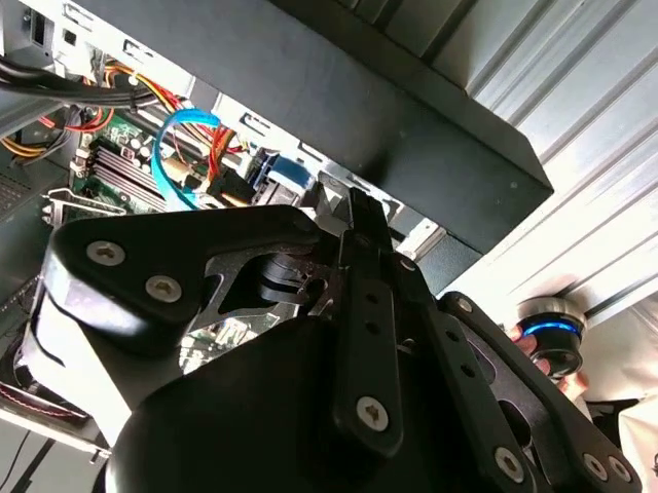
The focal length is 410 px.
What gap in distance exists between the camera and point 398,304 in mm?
109

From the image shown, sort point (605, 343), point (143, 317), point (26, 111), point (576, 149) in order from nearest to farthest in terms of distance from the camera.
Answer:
1. point (143, 317)
2. point (26, 111)
3. point (576, 149)
4. point (605, 343)

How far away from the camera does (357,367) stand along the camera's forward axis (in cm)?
7.0

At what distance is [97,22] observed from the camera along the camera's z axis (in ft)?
0.443

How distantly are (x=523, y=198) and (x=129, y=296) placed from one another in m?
0.130

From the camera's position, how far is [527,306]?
1.275ft

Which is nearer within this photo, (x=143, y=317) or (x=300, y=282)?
(x=143, y=317)

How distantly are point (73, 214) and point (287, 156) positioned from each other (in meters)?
0.328

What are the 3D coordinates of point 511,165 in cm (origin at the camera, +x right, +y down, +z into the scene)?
(6.2, -2.7, 13.7)

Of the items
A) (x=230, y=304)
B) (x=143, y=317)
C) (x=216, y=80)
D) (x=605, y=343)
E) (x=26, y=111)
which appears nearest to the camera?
(x=143, y=317)

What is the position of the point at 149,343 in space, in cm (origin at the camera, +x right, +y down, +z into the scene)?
(-3.1, 1.7, 7.1)

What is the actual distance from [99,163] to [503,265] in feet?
1.235

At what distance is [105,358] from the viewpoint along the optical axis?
6.9cm

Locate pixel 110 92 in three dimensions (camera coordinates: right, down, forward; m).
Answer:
(-0.143, -0.100, 0.265)

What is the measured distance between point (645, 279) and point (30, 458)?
65.02 inches

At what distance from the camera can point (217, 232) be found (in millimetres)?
94

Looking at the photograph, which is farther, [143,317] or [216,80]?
[216,80]

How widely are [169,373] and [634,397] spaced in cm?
71.1

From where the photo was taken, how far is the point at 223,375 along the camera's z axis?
6.8cm

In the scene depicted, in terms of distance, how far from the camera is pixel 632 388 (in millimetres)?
571

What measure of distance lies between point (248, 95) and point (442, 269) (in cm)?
10.2

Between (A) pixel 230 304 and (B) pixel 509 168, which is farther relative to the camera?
(B) pixel 509 168

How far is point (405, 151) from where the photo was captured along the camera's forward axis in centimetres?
14.1
